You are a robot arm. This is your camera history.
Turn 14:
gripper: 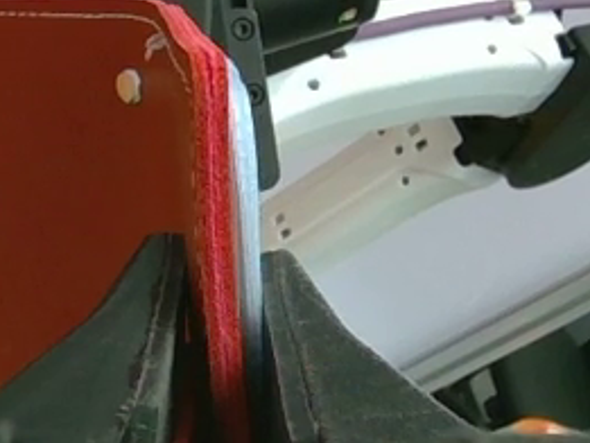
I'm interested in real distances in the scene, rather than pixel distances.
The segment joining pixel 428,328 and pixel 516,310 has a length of 9 cm.
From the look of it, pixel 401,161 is 56 cm from the camera.
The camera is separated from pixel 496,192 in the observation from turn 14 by 93 cm.
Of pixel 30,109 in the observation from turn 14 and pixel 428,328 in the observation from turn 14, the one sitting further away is pixel 428,328 in the observation from turn 14.
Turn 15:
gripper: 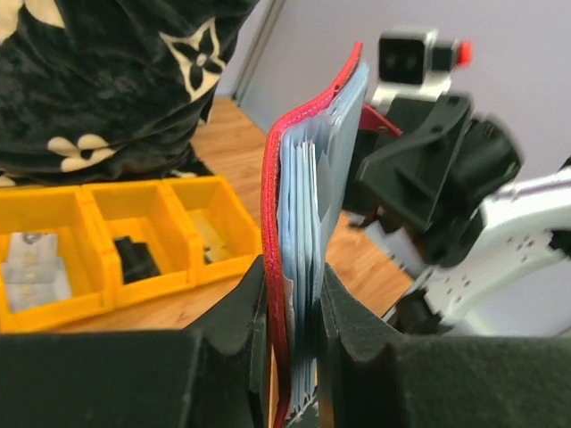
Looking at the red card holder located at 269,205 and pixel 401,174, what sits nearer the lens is the red card holder located at 269,205.
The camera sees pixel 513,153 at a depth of 32 cm.
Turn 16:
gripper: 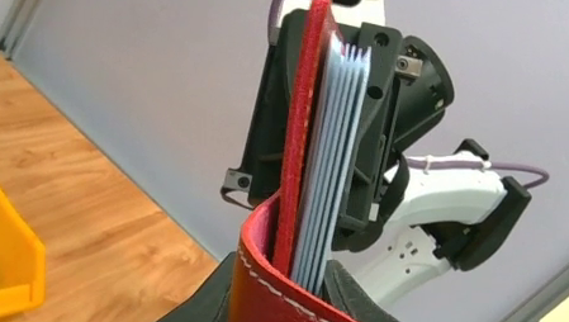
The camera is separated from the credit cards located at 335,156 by 12 cm.
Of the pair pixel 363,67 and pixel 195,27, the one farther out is pixel 195,27.
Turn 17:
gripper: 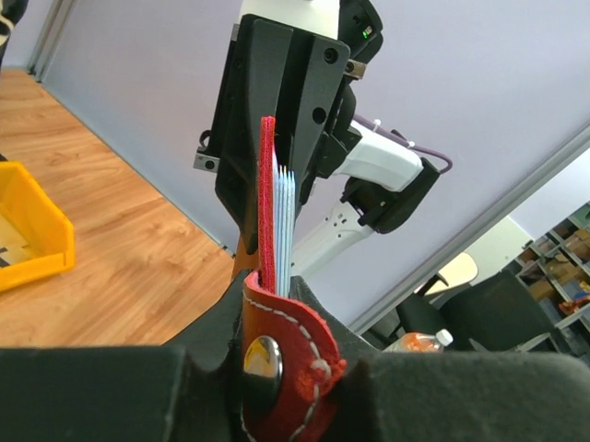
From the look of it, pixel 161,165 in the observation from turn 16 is 103 cm from the camera.
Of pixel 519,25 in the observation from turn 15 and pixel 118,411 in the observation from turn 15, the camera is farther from pixel 519,25 in the observation from turn 15.
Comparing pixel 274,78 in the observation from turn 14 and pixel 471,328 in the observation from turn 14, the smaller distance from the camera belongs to pixel 274,78 in the observation from turn 14.
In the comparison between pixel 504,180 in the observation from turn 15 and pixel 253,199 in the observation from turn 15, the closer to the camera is pixel 504,180 in the observation from turn 15.
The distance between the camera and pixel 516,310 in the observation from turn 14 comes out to 97 cm.
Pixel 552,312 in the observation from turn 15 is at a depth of 78 cm.
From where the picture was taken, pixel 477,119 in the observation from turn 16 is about 83 cm away.
